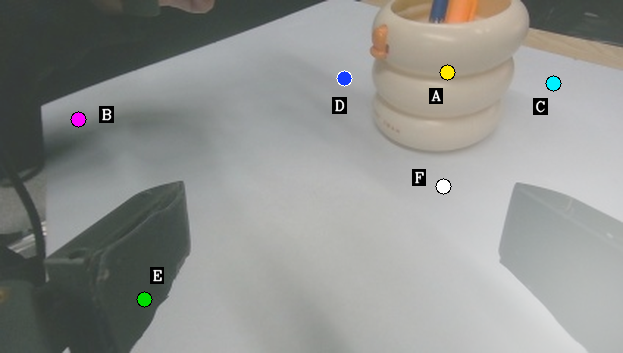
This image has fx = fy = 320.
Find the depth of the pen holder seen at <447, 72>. About 206 millimetres
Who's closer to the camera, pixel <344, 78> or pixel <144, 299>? Pixel <144, 299>
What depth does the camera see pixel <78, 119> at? About 383 millimetres
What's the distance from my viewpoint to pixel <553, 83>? About 303 millimetres
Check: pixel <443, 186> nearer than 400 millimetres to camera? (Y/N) Y
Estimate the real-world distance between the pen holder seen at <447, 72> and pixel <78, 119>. About 409 millimetres
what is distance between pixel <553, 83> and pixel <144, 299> About 373 millimetres
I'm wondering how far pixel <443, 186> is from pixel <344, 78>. About 187 millimetres
